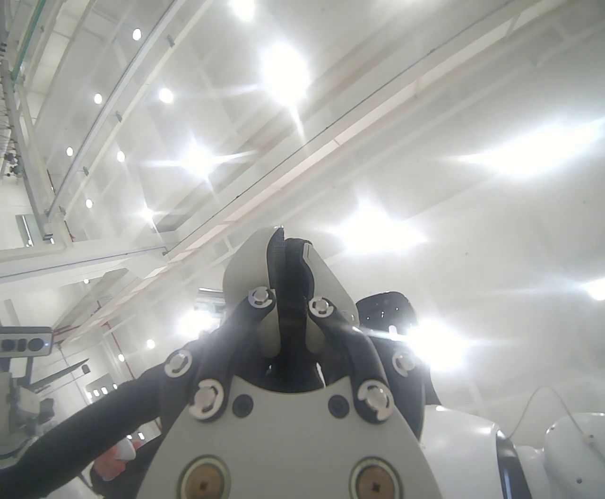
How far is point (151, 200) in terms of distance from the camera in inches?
221.22

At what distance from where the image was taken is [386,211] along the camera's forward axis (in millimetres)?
4161

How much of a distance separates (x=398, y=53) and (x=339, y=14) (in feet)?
3.77

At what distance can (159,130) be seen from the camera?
4.65 m

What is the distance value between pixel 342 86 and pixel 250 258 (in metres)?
4.91

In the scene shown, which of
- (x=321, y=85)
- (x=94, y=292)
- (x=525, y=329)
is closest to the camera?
(x=525, y=329)

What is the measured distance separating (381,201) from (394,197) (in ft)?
0.78

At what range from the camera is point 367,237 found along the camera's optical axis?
436.3 centimetres

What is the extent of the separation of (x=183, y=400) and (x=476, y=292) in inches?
166.52

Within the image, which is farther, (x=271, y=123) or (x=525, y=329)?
(x=271, y=123)

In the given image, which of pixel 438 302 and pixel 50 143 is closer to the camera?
pixel 438 302

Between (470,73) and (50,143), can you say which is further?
(50,143)

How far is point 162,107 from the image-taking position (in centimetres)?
439.5

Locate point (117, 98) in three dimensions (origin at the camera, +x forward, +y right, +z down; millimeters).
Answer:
(4060, -3381, -2882)

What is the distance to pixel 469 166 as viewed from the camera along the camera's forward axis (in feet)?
11.25

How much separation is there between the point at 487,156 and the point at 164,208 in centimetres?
677.3

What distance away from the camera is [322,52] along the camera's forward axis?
12.095 ft

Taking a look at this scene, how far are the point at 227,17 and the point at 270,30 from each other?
0.74 metres

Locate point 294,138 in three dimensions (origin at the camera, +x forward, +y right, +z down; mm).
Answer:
(4493, 12, -2228)

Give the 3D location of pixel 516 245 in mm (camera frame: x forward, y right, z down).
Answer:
(2971, 3106, -46)

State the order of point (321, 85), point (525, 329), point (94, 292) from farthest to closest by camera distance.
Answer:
point (94, 292), point (321, 85), point (525, 329)

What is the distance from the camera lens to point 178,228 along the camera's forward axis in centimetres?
648.9

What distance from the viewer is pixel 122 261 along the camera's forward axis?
6149 millimetres
